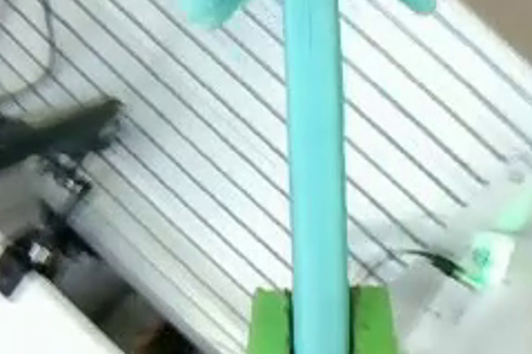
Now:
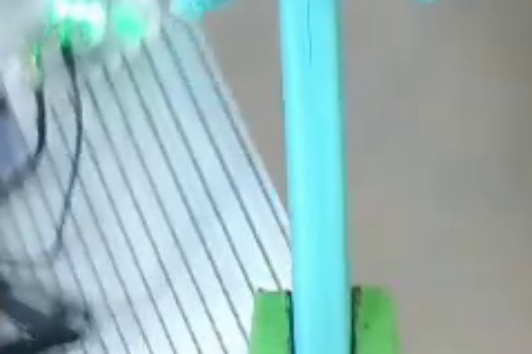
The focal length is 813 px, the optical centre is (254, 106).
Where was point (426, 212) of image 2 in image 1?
out of view
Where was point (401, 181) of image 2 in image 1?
out of view
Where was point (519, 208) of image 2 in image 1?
out of view
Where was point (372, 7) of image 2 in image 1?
out of view
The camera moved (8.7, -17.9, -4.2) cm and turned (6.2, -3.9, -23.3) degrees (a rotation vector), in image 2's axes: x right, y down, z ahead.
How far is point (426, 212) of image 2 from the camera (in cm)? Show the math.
Same point in image 1: out of view, so can't triangulate
Depth by eye ≈ 59.7 cm
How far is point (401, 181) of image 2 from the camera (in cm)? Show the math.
Same point in image 1: out of view, so can't triangulate
Depth by eye ≈ 60.9 cm
